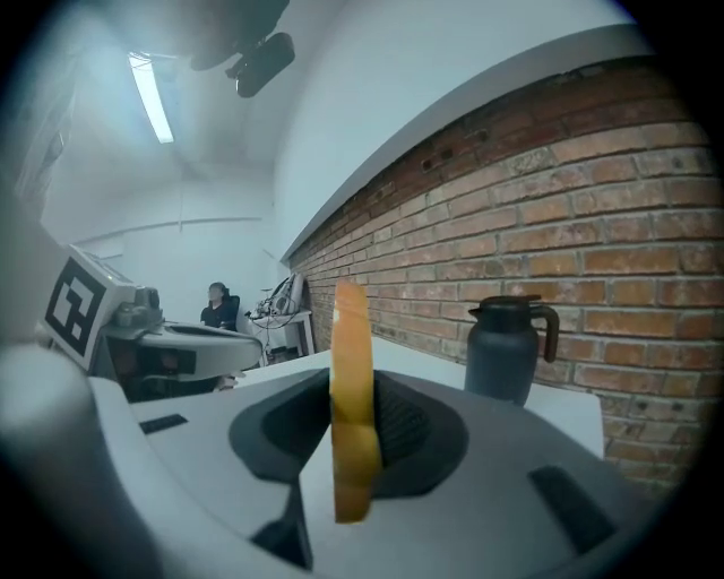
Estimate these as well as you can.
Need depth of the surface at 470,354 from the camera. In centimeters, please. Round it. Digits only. 28
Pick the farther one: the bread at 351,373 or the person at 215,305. person
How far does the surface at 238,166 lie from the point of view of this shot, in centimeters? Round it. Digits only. 204
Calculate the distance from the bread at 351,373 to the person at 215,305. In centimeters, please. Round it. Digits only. 238
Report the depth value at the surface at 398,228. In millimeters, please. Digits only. 608
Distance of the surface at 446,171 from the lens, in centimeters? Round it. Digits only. 41
